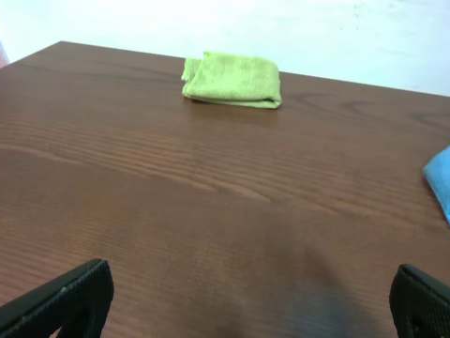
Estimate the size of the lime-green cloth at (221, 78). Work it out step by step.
Actual size ≈ 15.6 cm
Opposite edges: (183, 74), (279, 84)
Size in pixels = √((279 − 183)² + (84 − 74)²) = 97 px
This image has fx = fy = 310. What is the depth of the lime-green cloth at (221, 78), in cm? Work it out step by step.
Depth = focal length × actual size ÷ size in pixels = 310 × 15.6 ÷ 97 = 49.9 cm
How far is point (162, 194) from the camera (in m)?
0.32
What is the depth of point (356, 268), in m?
0.27
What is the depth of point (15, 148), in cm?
36.6
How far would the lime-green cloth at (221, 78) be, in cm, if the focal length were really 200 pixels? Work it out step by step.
Depth = focal length × actual size ÷ size in pixels = 200 × 15.6 ÷ 97 = 32.2 cm
